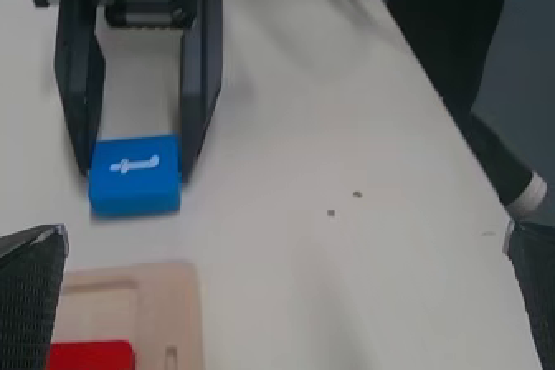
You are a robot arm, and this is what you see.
### To fix the centring error on the wooden tray at (144, 306), should the camera be rotated right or left?
A: right
B: left
B

### Hit the blue block at (132, 175) from its left side, as seen in the image: would it move toward the picture's middle?
A: yes
B: no
A

